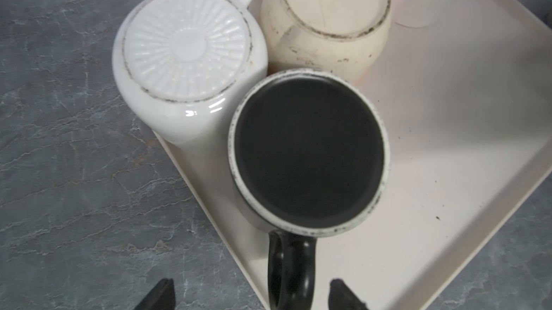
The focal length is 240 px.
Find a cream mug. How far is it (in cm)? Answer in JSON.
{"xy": [325, 6], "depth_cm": 14.0}
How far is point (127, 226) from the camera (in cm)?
19.5
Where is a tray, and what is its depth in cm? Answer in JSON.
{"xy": [478, 87], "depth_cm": 23.8}
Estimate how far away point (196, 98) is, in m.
0.127
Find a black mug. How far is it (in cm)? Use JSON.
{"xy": [308, 151], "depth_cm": 11.5}
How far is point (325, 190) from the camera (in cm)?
11.0
